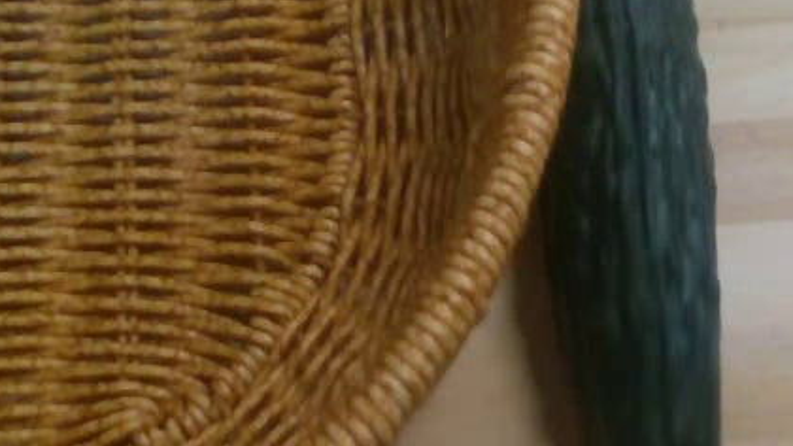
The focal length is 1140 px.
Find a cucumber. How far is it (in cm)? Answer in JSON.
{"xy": [654, 352], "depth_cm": 21.7}
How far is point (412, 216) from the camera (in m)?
0.243
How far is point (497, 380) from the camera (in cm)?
24.0
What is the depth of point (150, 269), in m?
0.247
